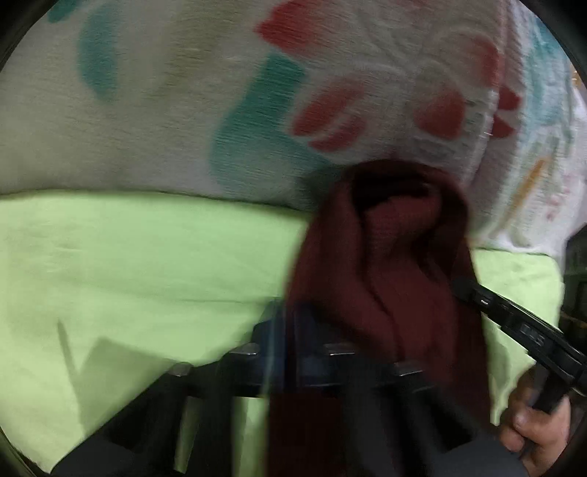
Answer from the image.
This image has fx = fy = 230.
what is distance of the spot at pixel (389,268) to the camera
Answer in mm. Number only. 133
Where along the depth axis is the spot at pixel (94,244), counting from the camera? Answer in mm. Number only. 95
Which would the camera see as farther away: the spot at pixel (262,207) or the spot at pixel (414,367)? spot at pixel (262,207)
What is the distance between the camera and the spot at pixel (299,70)? Answer in mm. Number only. 71
If I'm looking through this camera, how far away is the spot at pixel (182,241)? Answer in mm. Number only. 112
Measure the spot at pixel (389,268) to the spot at pixel (262,207), straight line. Answer in mm. Number only. 87
Depth reading at the spot at pixel (110,364)? Answer in mm. Number only. 78
What distance separates the spot at pixel (94,244) from the spot at pixel (299,70)? Answer in mm. Number only. 136
